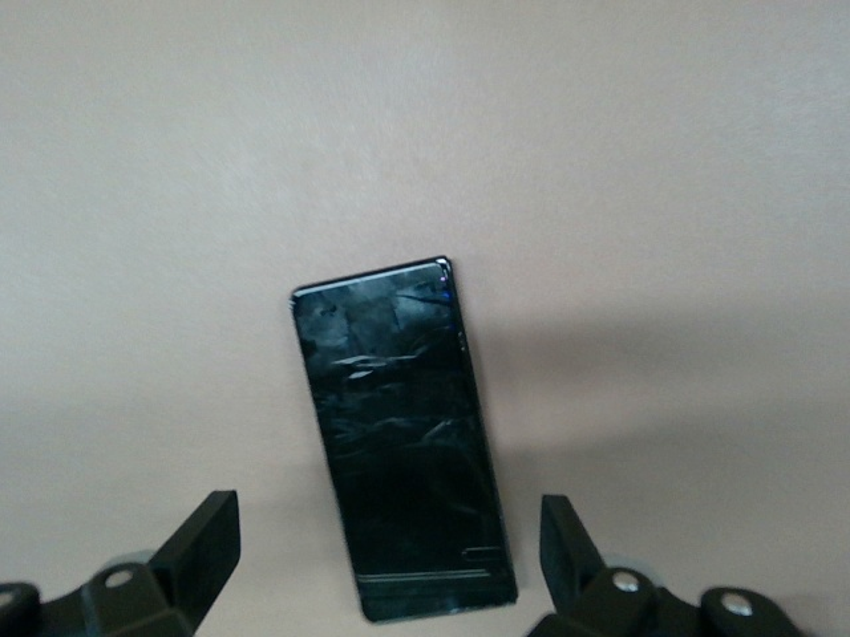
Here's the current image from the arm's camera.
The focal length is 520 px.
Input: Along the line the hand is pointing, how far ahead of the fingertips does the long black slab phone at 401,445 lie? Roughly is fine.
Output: 0.06 metres or so.
